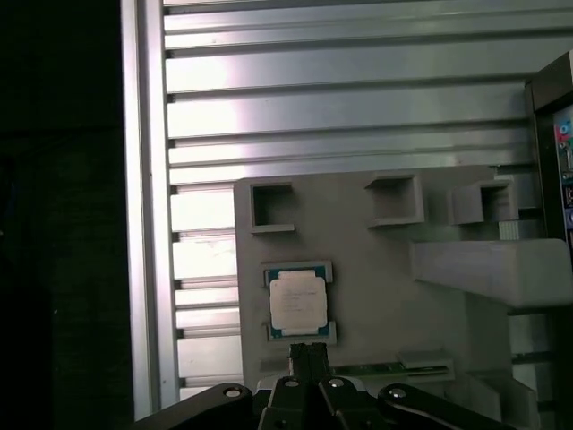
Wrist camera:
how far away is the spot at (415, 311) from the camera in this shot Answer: 28.7 cm
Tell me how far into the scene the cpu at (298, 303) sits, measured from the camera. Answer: 27.1 cm
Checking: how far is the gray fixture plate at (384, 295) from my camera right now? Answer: 28.7 cm
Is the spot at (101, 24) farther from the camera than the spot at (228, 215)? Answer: yes
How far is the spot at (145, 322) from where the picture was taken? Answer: 29.1 cm
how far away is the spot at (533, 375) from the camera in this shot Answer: 29.1 cm
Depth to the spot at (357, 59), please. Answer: 30.7 cm
